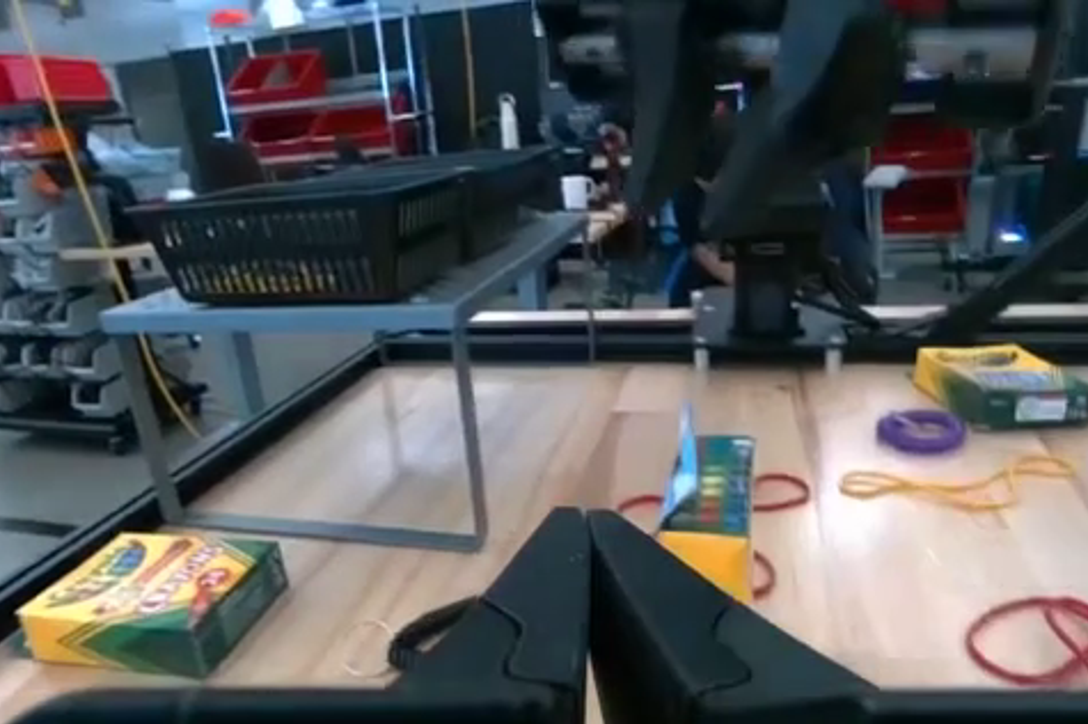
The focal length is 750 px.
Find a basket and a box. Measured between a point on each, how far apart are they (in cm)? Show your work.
Basket: pixel (342, 239), depth ≈ 34.6 cm
Box: pixel (154, 608), depth ≈ 32.9 cm
Gap in the image plane ≈ 18.6 cm
Depth gap = 34.6 - 32.9 = 1.7 cm
Total distance = sqrt(gap in the image plane^2 + depth gap^2) = sqrt(18.6^2 + 1.7^2) = 18.7 cm
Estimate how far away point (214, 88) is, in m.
4.399
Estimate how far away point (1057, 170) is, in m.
3.016
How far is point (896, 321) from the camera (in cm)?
63.5
